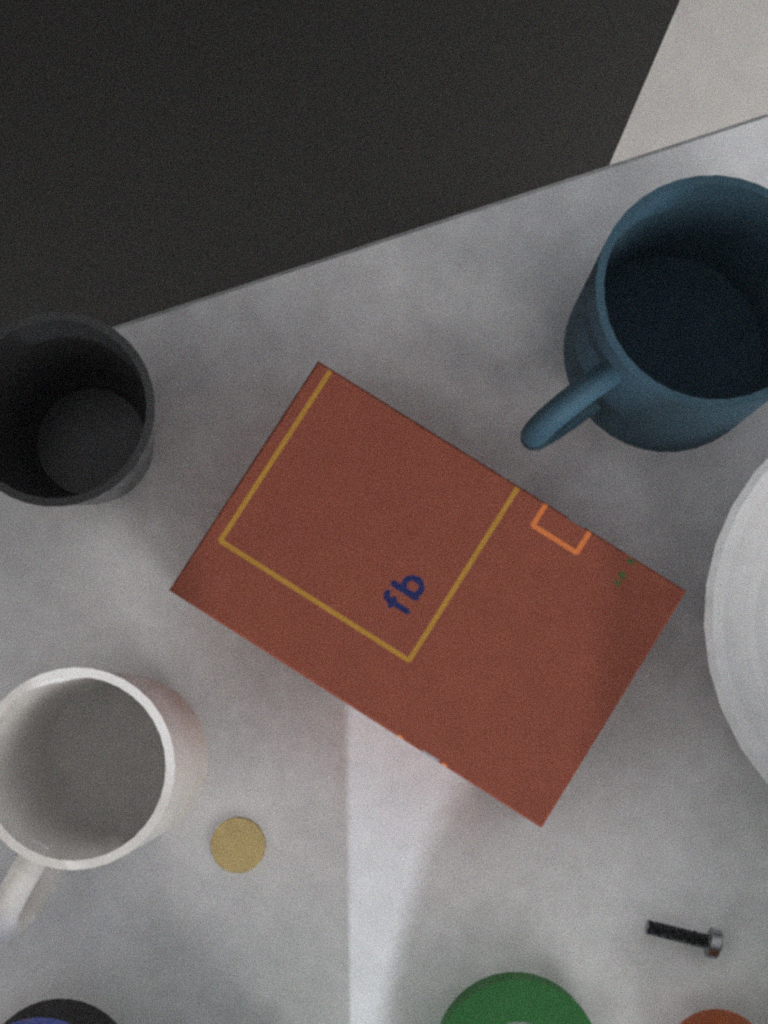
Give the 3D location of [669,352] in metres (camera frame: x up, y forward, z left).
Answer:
(0.064, 0.664, -0.115)

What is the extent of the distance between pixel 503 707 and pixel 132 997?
7.46 inches

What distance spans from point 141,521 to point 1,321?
68.4 centimetres

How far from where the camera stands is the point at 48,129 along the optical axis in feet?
3.16

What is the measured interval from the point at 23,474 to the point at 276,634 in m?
0.12

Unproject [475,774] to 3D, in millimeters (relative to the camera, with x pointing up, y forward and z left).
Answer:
(-93, 585, -32)

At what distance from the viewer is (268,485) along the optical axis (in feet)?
1.96

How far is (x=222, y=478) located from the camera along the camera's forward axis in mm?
661

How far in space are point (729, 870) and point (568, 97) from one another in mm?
727

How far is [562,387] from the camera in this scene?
666 millimetres

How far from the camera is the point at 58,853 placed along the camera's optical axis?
0.55 m

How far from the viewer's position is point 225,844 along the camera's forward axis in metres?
0.64

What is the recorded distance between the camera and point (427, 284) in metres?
0.67

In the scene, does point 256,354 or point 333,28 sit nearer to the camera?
point 256,354

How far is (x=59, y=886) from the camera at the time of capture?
641mm

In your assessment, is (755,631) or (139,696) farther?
(755,631)

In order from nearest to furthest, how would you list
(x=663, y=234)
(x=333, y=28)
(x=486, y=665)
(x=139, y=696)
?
(x=139, y=696) → (x=486, y=665) → (x=663, y=234) → (x=333, y=28)

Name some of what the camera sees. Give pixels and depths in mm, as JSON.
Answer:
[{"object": "cup", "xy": [72, 411], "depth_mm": 660}, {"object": "mug", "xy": [89, 777], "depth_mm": 642}]
